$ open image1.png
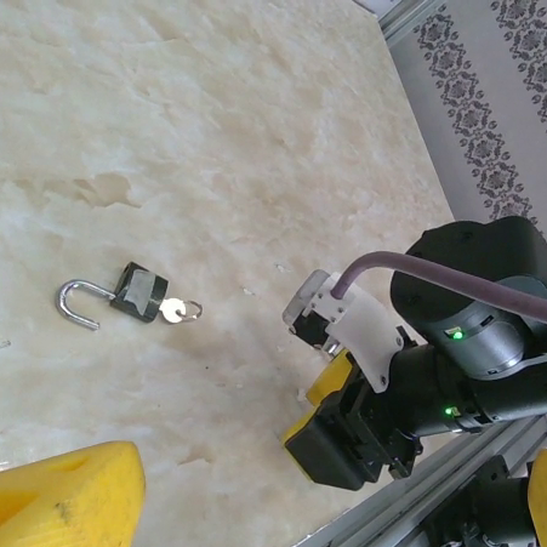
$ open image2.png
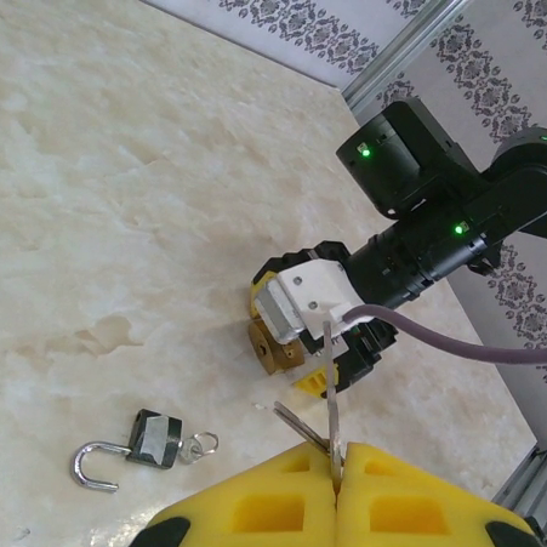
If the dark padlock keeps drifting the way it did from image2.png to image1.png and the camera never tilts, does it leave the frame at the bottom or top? top
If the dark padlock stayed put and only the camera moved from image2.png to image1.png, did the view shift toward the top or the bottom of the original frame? the bottom
